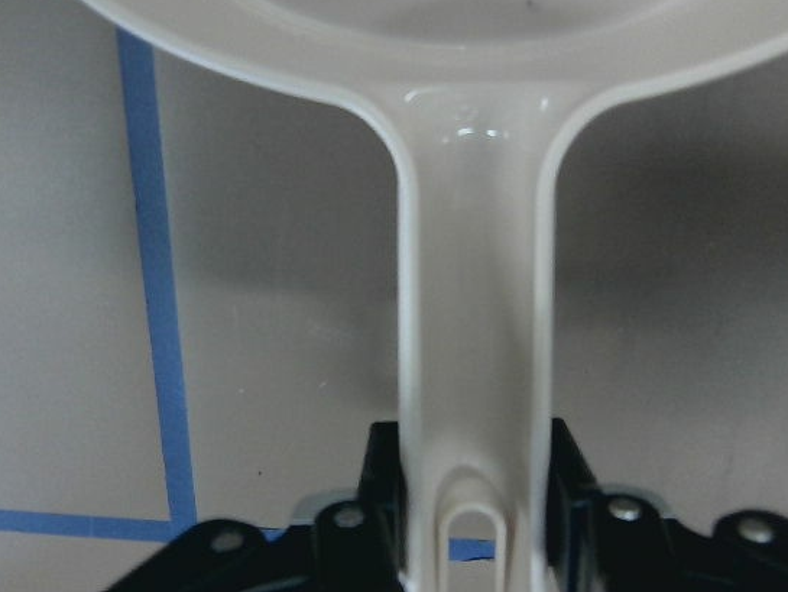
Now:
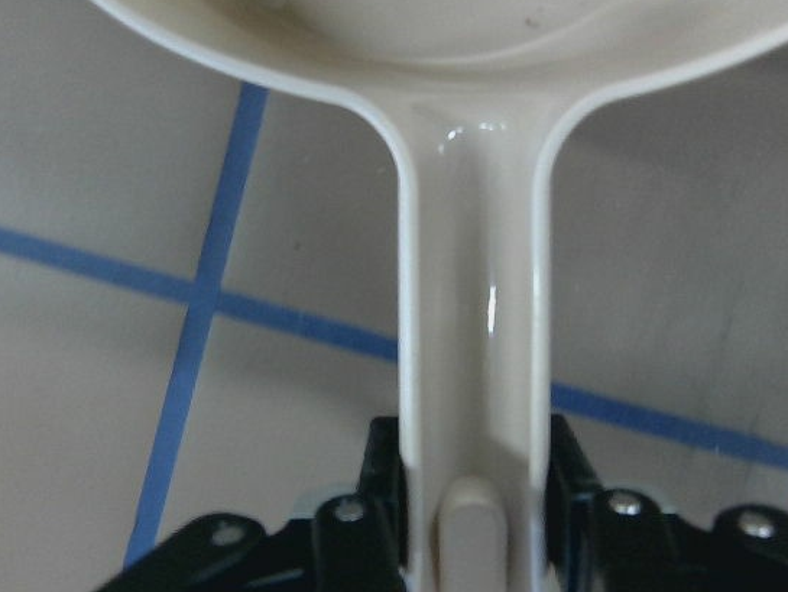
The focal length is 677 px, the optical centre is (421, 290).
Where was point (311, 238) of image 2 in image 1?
[267, 463]
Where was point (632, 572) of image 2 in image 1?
on the gripper
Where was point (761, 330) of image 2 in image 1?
[767, 459]
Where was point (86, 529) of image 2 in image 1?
out of view
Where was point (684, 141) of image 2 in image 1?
[653, 289]
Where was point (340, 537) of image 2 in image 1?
on the gripper
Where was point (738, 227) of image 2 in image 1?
[728, 366]
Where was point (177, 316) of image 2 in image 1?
hidden
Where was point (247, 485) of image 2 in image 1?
out of view
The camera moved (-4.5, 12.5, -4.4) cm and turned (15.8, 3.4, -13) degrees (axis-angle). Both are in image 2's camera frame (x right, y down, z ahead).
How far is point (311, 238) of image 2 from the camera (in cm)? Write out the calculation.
In image 1: (267, 463)
Lens distortion: small
Corrected for the turn = (267, 463) rotated by (-15.8, -3.4, 13) degrees = (141, 635)
Shift in y = 635 - 238 = 397 px
Pixels from centre = 635 - 290 = 345 px
Depth = (focal length * move down - pixels from centre * move ahead) / shift = (677 * 12.5 - 345 * (-4.4)) / 397 = (8462.5 - (-1518)) / 397 = 9980.5 / 397 = 25.1 cm
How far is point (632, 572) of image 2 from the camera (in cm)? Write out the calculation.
In image 1: it moves with the camera, so can't triangulate
Estimated depth ≈ 9.4 cm
